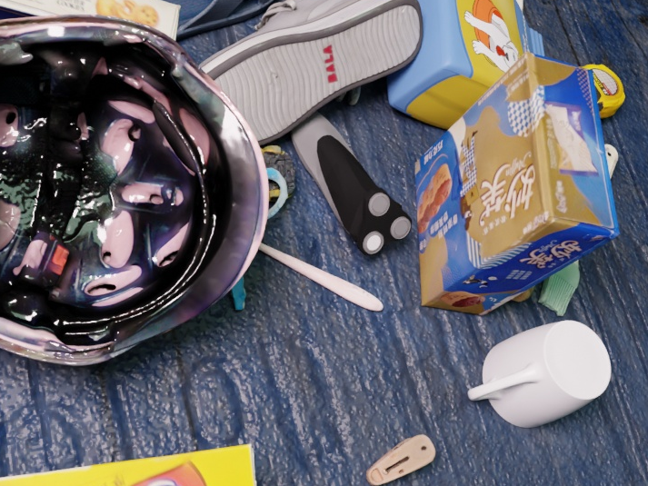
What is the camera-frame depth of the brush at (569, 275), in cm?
86.8
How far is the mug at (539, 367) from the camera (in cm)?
72.5
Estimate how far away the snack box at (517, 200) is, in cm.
72.8
